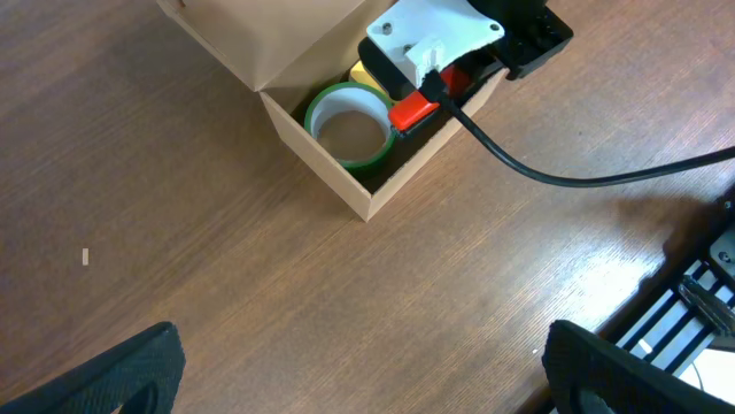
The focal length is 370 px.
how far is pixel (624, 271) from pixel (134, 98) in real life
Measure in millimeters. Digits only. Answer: 567
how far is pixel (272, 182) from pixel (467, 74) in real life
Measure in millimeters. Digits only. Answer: 228
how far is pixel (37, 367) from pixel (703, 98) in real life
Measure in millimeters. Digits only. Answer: 772
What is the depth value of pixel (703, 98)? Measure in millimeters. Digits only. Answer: 437
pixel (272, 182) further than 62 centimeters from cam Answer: No.
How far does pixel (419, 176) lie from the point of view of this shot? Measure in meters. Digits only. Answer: 0.407
